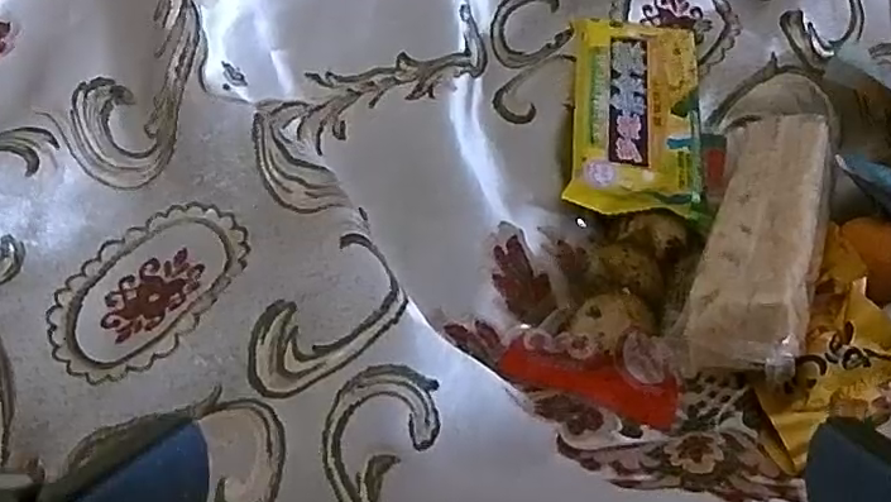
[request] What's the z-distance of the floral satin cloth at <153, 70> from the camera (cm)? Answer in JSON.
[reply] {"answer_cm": 35.4}
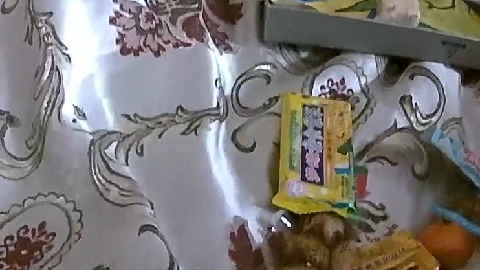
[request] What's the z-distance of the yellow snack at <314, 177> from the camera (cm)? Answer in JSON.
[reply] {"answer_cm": 31.6}
